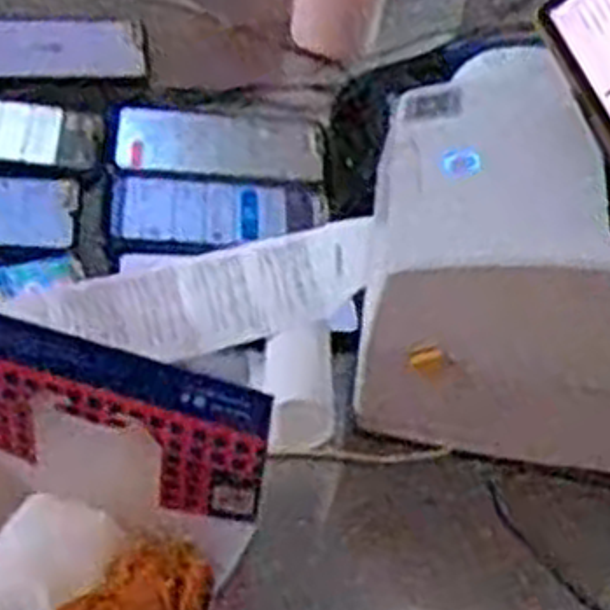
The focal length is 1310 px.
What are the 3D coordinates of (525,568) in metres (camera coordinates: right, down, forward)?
(0.142, 0.169, 0.834)

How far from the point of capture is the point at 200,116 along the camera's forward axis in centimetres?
99.4

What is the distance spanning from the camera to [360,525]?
0.83 metres

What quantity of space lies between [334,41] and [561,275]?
49.5cm

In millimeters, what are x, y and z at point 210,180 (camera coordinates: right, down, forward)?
(-68, -88, 952)

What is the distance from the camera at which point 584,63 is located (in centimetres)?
74.7

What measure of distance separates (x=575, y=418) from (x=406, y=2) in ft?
1.53

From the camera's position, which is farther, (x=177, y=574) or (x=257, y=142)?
(x=257, y=142)

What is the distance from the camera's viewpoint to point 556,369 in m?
0.76

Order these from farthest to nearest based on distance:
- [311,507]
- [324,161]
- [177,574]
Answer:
[324,161], [311,507], [177,574]

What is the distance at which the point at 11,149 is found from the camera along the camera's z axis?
36.80 inches

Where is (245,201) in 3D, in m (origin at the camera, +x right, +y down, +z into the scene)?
(-0.043, -0.074, 0.956)

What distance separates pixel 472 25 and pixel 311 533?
1.558 feet

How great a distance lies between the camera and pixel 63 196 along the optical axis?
906 millimetres

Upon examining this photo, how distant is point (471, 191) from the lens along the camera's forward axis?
0.76 meters

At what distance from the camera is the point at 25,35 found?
3.399ft

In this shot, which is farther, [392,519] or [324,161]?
[324,161]

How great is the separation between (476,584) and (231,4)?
0.56 m

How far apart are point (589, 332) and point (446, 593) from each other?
0.21 meters

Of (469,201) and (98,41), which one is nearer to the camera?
(469,201)

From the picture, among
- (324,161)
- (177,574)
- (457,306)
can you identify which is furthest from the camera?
(324,161)

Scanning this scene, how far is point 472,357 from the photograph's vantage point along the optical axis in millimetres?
762

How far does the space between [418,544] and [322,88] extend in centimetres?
38.4
